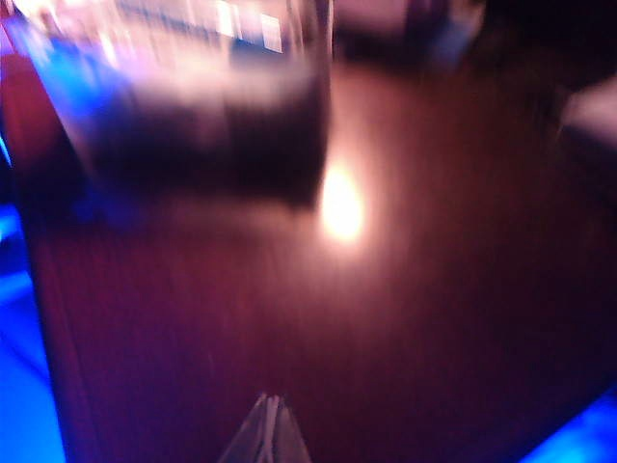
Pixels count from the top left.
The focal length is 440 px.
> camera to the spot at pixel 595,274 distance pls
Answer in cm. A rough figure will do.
28 cm
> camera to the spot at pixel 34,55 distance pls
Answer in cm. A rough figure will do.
32 cm
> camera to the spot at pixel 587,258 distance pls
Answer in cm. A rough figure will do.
29 cm
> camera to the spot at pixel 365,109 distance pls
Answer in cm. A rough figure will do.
43 cm
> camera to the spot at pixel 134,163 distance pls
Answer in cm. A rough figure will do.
37 cm
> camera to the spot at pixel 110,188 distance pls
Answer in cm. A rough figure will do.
34 cm
